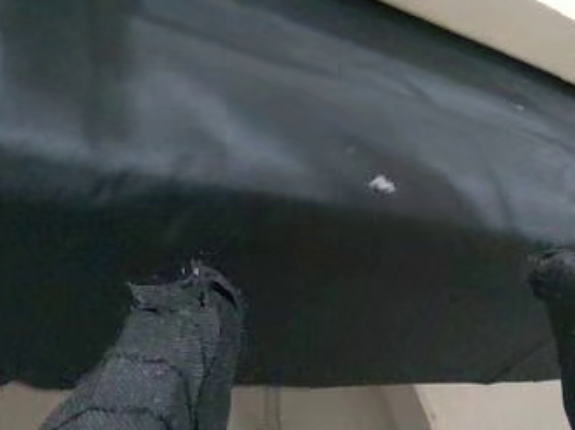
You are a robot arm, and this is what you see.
the black cloth at column 218, row 122 distance from viewpoint: 21.1cm
depth of the surface at column 384, row 154: 24.5cm
more distant of the surface at column 108, row 157 / the surface at column 317, row 213: the surface at column 317, row 213
depth of the surface at column 166, row 215: 19.1cm
estimated depth of the surface at column 565, row 119: 35.9cm
